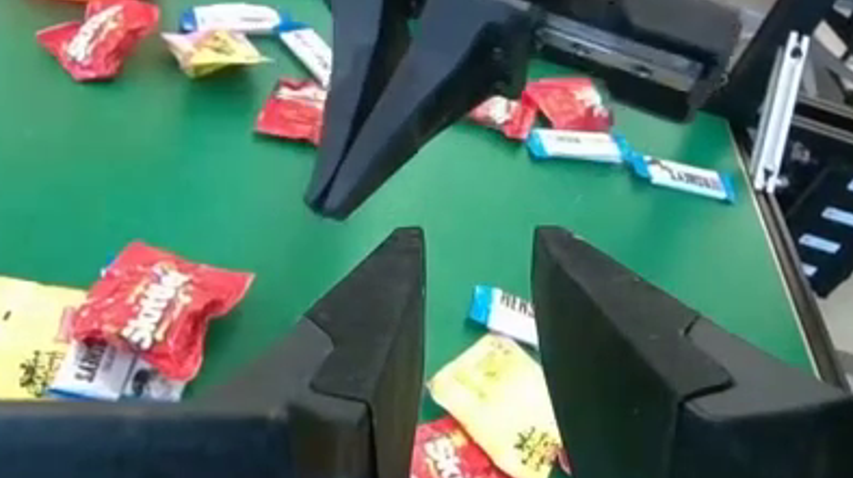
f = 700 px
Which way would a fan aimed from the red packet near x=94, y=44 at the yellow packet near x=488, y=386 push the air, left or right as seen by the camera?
right
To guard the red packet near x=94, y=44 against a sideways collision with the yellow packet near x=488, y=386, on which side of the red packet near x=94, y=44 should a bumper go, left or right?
right
